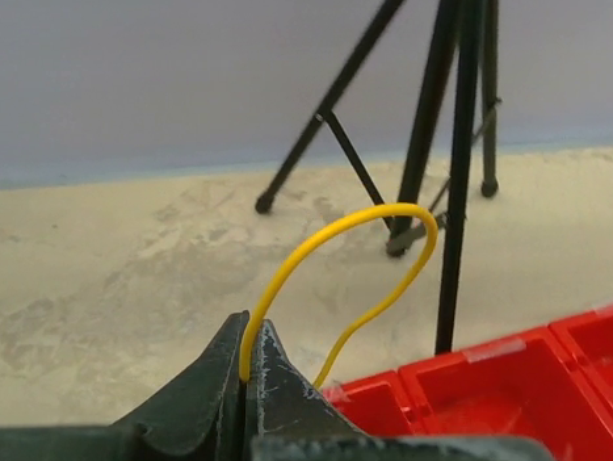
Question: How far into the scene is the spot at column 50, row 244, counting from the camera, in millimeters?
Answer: 526 millimeters.

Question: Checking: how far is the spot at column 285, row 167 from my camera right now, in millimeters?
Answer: 494 millimeters.

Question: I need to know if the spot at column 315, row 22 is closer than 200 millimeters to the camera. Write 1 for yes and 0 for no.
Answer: 0

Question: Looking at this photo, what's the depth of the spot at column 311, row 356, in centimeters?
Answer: 45 centimeters.

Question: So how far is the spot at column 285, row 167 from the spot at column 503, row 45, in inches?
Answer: 11 inches.

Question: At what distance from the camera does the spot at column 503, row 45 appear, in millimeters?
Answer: 573 millimeters.

